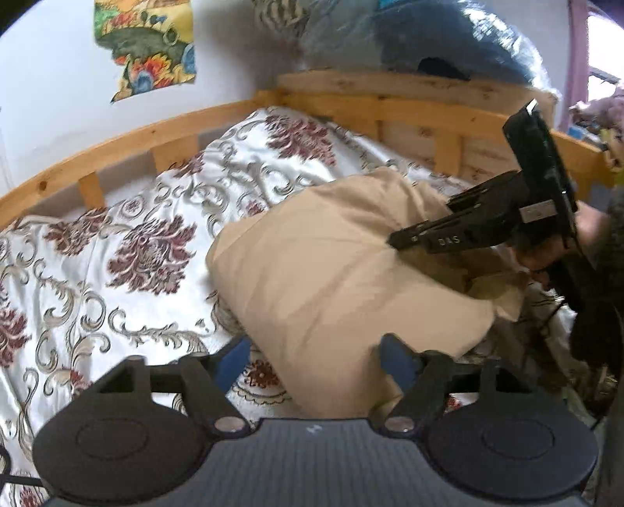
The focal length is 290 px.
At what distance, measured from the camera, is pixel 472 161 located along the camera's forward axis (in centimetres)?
47.5

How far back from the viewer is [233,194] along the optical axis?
50.4 cm

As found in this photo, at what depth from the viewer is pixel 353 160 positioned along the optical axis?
57.2 cm

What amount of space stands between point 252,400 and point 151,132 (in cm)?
60.0

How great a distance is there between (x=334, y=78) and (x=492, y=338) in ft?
2.108

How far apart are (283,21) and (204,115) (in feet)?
0.975

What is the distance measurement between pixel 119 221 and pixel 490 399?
2.007 ft

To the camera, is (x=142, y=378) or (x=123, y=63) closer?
(x=142, y=378)

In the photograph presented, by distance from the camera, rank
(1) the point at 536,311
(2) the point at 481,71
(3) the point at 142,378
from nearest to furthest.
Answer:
(3) the point at 142,378 → (1) the point at 536,311 → (2) the point at 481,71

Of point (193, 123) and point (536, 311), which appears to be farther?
point (193, 123)

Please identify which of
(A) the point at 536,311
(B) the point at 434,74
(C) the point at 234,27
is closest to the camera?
(A) the point at 536,311

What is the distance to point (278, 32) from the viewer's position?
0.514m

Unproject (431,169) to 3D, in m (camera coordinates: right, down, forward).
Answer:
(0.235, -0.207, 0.536)

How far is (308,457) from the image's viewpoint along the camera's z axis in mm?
50

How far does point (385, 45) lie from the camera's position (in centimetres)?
40.5

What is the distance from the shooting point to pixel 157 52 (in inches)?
18.83

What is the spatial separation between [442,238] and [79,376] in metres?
0.404

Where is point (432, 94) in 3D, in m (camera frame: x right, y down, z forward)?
(0.227, -0.343, 0.458)

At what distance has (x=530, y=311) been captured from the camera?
0.827 feet

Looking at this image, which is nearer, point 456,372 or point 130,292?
point 456,372

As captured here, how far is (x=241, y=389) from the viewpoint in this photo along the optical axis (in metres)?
0.254

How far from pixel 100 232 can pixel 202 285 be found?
274mm

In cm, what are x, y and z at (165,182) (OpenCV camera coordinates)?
(-33.8, -19.7, 56.8)
